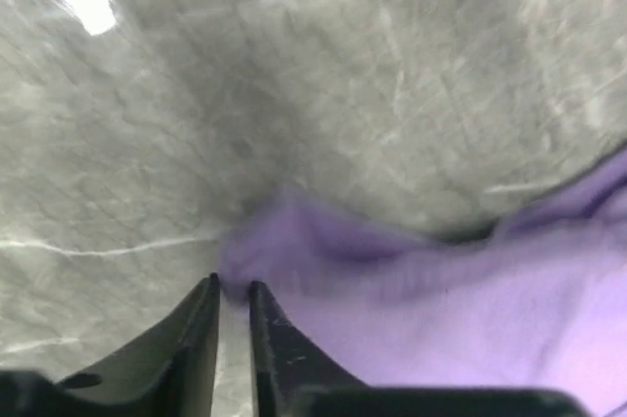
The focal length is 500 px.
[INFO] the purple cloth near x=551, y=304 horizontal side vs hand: right
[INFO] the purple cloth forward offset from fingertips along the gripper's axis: 9 mm
